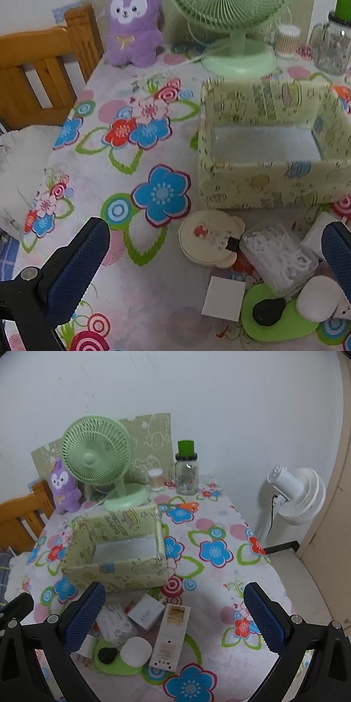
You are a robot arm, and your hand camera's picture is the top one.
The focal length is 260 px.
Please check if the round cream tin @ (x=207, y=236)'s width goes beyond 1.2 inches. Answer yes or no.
yes

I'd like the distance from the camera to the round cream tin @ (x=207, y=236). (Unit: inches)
It's about 11.5 inches away.

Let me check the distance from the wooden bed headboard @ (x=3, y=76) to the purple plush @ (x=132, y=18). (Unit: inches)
They're about 20.6 inches apart.

